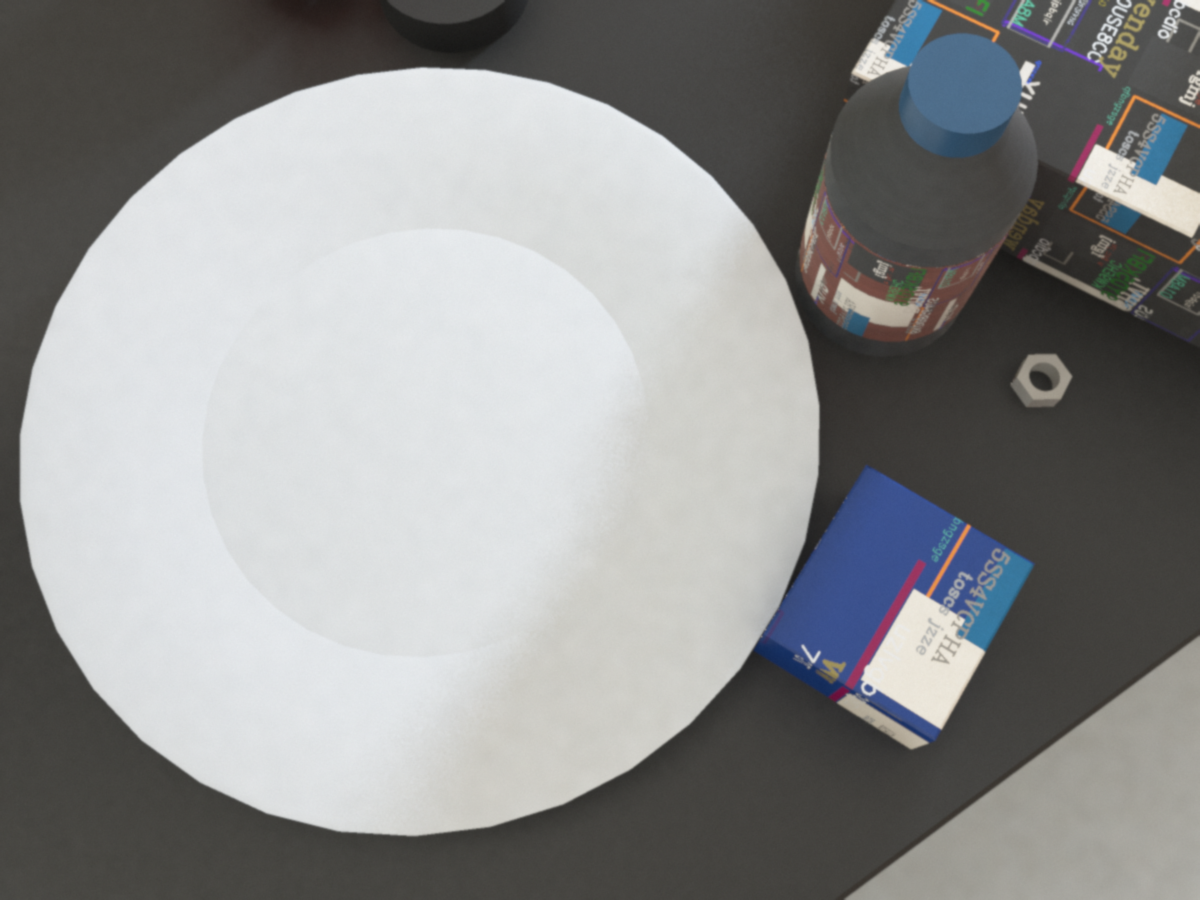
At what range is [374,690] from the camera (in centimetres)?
43.5

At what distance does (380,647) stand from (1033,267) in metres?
0.263

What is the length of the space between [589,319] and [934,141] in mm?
150

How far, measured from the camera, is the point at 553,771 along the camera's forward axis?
41.8 centimetres

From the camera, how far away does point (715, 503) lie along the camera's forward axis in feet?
1.464

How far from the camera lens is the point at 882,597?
16.17 inches

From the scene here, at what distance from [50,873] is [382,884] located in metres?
0.106

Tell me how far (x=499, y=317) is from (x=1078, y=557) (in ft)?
0.697

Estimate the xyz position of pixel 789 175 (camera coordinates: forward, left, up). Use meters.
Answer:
(0.492, -0.069, 0.100)

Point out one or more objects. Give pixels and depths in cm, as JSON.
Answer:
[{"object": "box", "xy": [894, 609], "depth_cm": 41.0}, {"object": "plate", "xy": [419, 451], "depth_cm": 46.1}]

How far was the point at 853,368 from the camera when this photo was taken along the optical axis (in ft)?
1.544

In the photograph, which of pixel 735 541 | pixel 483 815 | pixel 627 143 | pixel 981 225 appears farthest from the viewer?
pixel 627 143

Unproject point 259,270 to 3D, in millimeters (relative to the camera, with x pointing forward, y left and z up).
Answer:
(479, 120, 64)

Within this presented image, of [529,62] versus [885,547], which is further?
[529,62]

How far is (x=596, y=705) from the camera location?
426mm

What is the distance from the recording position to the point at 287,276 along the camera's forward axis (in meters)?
0.480

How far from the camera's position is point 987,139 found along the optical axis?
14.15 inches

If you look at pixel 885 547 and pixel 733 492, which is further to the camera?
pixel 733 492
